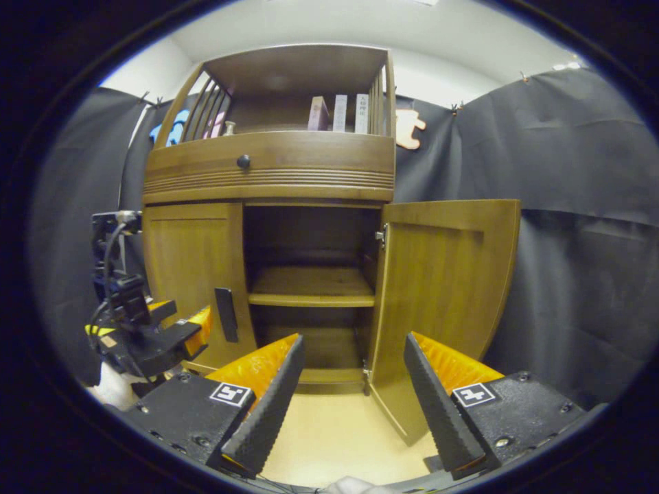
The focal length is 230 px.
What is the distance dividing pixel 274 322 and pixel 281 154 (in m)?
0.701

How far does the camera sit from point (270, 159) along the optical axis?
371 millimetres

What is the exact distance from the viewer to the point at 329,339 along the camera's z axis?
2.294 feet

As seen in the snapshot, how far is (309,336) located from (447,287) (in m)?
0.624

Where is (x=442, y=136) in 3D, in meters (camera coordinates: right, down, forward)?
(0.589, -0.695, 0.929)

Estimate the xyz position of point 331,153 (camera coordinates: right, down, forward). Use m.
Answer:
(0.000, -0.197, 0.373)

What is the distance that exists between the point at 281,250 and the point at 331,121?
1.775 ft

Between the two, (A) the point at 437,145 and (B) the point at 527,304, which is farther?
(A) the point at 437,145

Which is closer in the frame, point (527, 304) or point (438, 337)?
point (438, 337)

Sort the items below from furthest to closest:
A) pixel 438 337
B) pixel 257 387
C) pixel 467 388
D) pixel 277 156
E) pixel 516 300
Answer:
pixel 516 300 → pixel 277 156 → pixel 438 337 → pixel 257 387 → pixel 467 388

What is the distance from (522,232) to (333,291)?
72.2 cm

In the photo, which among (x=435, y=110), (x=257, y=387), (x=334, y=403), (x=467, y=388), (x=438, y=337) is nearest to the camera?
(x=467, y=388)

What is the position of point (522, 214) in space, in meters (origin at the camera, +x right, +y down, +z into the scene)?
(0.702, -0.147, 0.567)

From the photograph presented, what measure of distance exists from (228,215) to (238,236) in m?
0.051

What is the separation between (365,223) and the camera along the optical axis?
61.9 centimetres

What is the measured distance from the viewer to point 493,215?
0.508 ft

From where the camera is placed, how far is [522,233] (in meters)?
0.574

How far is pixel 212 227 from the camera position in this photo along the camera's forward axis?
390 millimetres

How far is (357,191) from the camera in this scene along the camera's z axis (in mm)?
383

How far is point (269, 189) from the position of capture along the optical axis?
0.378 meters

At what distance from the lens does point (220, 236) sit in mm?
394

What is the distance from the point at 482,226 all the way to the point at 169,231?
1.767 ft

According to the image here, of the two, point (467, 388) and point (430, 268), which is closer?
point (467, 388)
